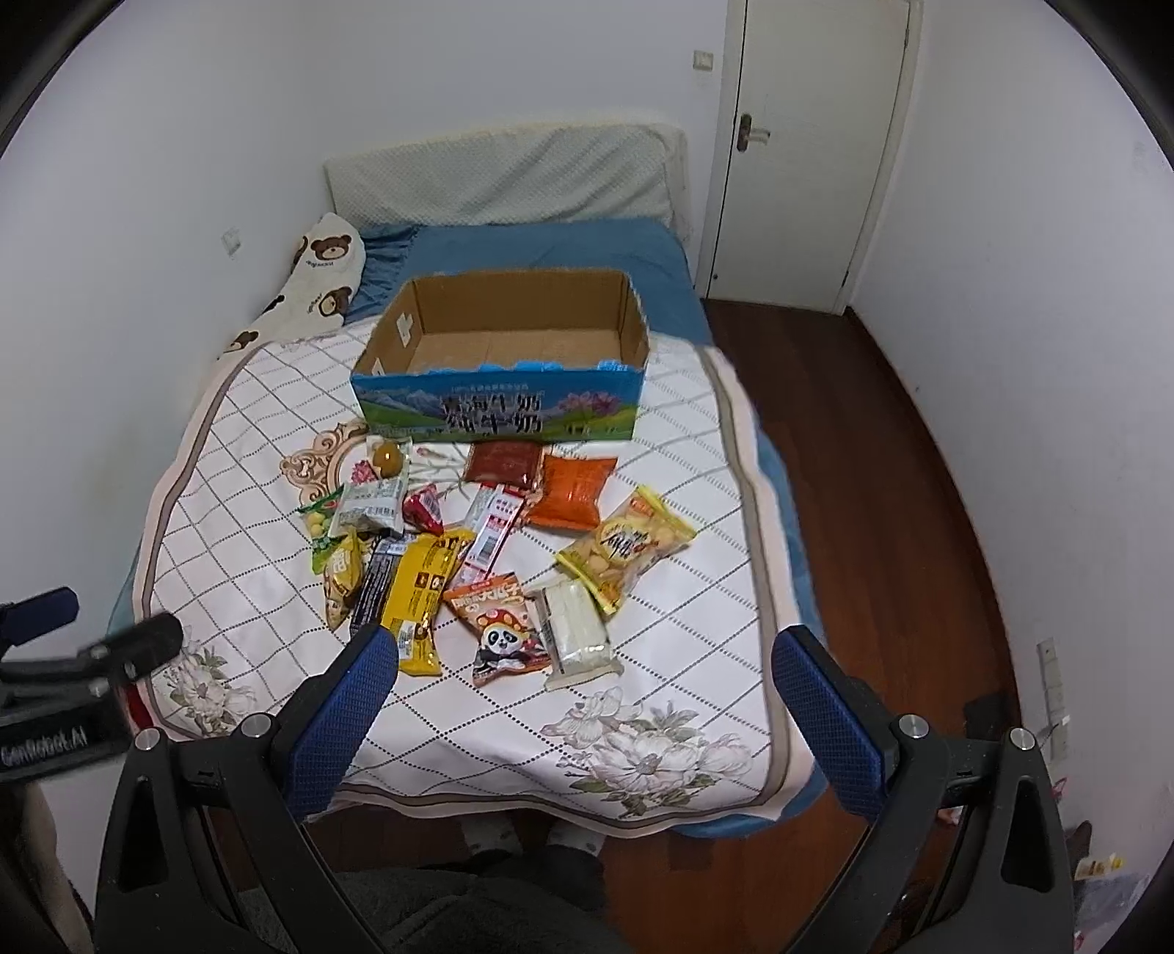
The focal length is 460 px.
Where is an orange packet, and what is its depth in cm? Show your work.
Position in the image: (573, 481)
Opposite edges: (539, 482), (599, 499)
Apparent size = √((599 - 539)² + (499 - 482)²) = 62 px
True size ≈ 6.6 cm
Depth = focal length × true size / apparent size = 460 × 6.6 / 62 = 49.0 cm
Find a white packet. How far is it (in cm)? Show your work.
Position in the image: (580, 635)
Opposite edges: (556, 578), (585, 683)
Apparent size = √((585 - 556)² + (683 - 578)²) = 109 px
True size ≈ 10.0 cm
Depth = focal length × true size / apparent size = 460 × 10.0 / 109 = 42.2 cm
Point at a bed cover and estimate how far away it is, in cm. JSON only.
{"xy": [221, 470], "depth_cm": 43.2}
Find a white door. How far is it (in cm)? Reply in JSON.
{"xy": [808, 147], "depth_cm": 132.7}
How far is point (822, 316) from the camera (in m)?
2.048
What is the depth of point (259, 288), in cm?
117.1
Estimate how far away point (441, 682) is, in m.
0.363
